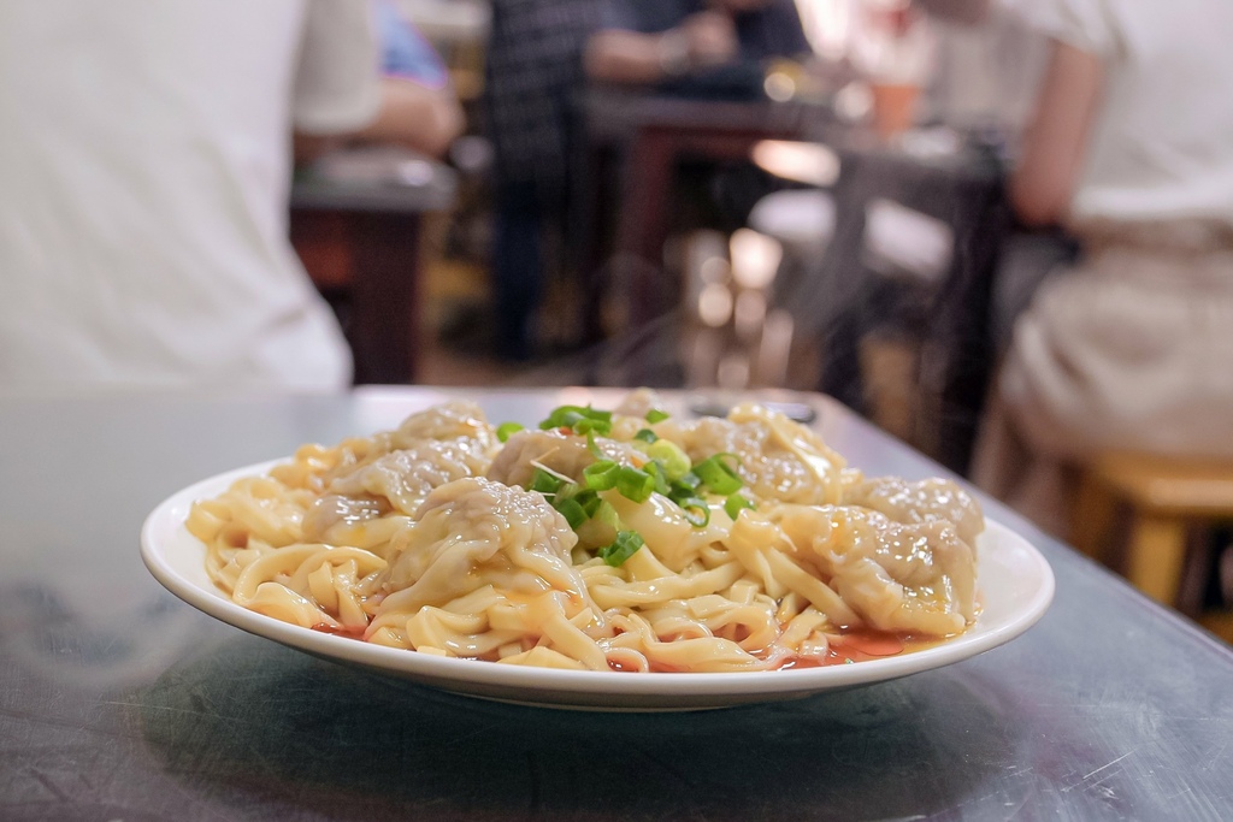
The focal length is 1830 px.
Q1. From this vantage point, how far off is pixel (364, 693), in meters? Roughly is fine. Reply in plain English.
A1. Seen from the camera, pixel (364, 693) lies at a depth of 0.48 m.

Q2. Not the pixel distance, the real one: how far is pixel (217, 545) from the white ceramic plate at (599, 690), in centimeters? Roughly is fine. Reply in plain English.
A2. As the crow flies, pixel (217, 545) to the white ceramic plate at (599, 690) is 12 cm.

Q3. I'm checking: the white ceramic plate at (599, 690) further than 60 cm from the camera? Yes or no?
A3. No

